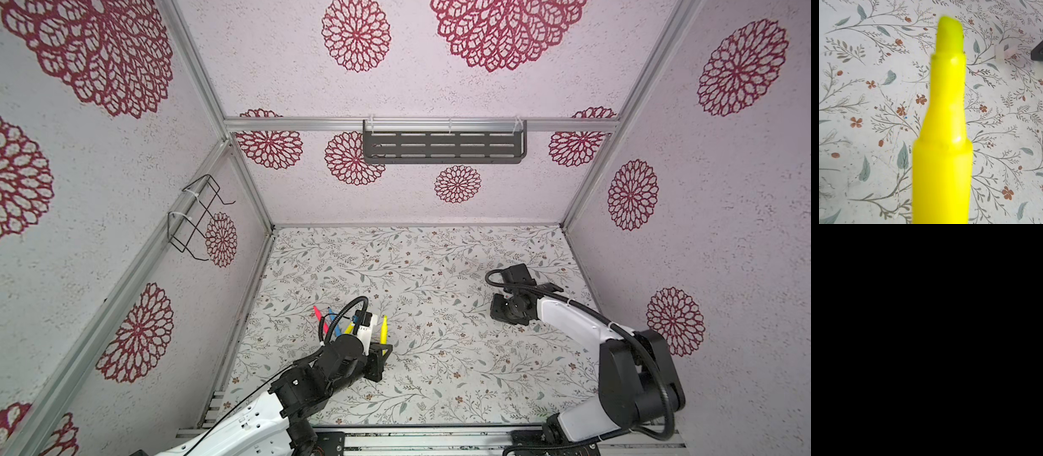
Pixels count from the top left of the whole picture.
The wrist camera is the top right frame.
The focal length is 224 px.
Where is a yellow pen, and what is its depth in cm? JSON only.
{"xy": [944, 168], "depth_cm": 5.3}
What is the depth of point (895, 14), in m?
0.360
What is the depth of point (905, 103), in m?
0.299
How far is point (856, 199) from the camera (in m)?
0.228
